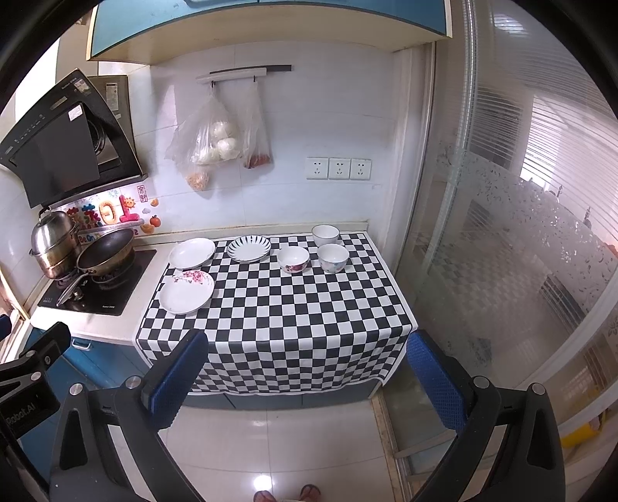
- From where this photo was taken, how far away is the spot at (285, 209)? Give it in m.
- 0.975 metres
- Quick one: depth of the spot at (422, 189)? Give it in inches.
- 30.1 inches
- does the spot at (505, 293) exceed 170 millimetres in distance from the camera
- Yes
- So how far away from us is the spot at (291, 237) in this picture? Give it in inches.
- 39.8 inches
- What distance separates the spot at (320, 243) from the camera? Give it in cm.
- 93.2 centimetres
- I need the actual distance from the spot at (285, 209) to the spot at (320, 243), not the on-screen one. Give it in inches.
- 8.2 inches
